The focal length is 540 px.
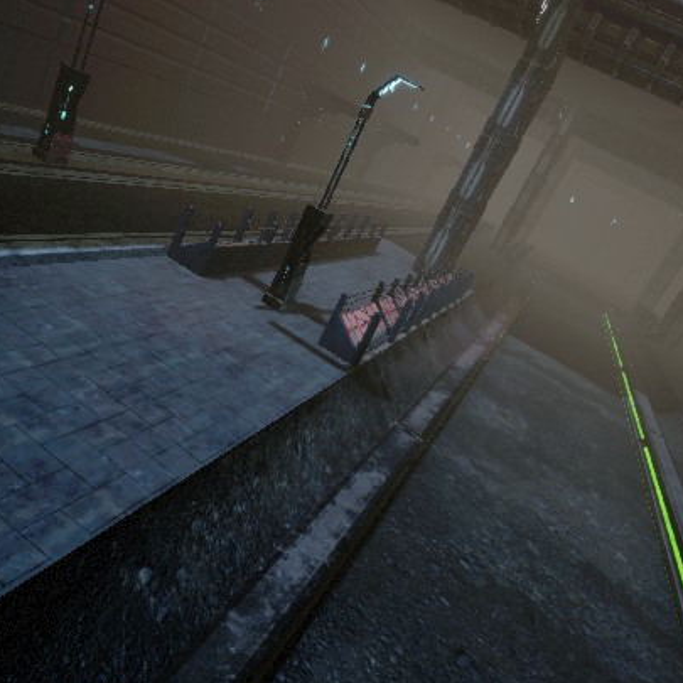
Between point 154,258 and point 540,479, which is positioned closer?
point 154,258

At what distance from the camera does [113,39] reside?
1914 cm

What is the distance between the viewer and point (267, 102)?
28153mm

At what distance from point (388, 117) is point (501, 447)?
34.6 meters

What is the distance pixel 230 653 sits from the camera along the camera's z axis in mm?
5644

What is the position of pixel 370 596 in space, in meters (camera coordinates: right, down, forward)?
(0.45, 3.55, 7.93)

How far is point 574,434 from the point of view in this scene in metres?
16.8

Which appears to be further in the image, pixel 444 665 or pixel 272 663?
pixel 444 665

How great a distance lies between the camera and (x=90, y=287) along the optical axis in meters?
9.84

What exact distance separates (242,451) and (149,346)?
96.0 inches

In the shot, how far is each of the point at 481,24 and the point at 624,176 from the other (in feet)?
87.8

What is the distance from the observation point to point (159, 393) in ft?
26.5

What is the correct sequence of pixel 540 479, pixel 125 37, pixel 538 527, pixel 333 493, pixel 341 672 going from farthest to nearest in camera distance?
pixel 125 37, pixel 540 479, pixel 538 527, pixel 333 493, pixel 341 672

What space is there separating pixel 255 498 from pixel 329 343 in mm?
4315

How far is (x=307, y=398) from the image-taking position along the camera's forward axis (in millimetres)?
9637

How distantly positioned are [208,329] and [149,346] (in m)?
1.46

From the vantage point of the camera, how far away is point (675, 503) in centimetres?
1347

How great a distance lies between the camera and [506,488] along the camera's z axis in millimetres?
12114

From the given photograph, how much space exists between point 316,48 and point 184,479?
2869 centimetres

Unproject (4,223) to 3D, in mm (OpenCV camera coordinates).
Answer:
(-6203, -2254, 10564)

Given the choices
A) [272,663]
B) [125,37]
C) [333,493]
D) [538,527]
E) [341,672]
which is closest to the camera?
[272,663]

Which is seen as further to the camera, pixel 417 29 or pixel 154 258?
pixel 417 29

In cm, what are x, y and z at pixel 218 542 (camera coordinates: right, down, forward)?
(-151, 250, 728)
